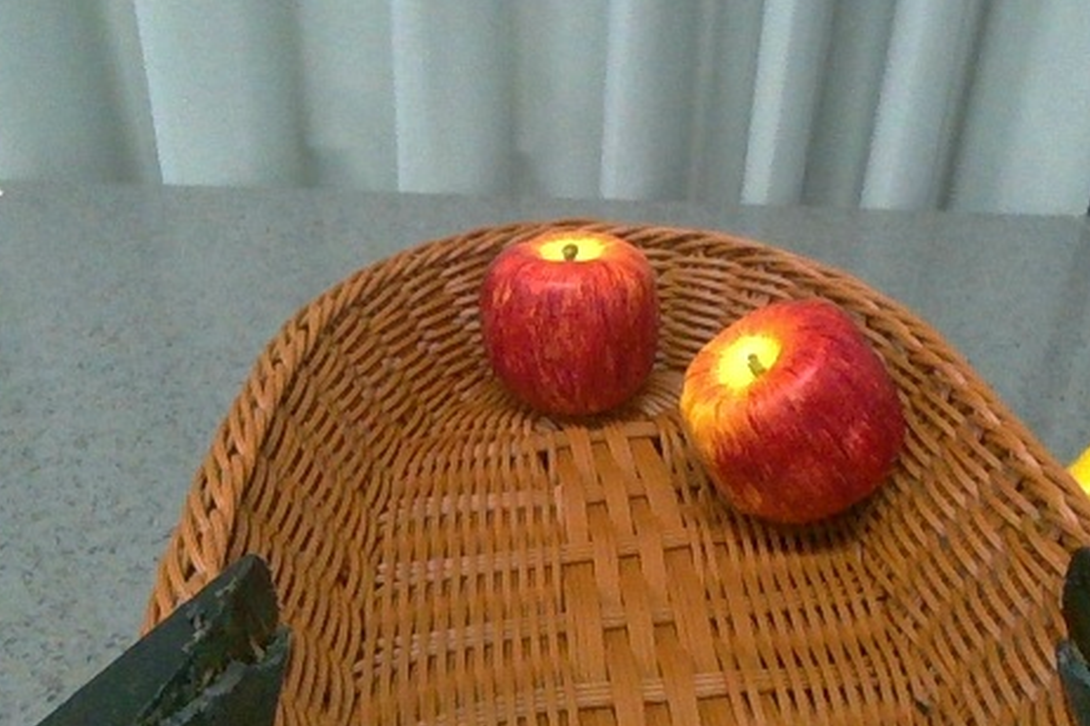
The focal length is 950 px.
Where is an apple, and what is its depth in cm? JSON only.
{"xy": [791, 411], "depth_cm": 28.2}
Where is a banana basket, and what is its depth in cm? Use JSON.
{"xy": [586, 694], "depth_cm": 25.9}
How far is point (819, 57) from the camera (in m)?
0.616
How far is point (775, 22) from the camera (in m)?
0.601
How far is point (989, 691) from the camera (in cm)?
24.5
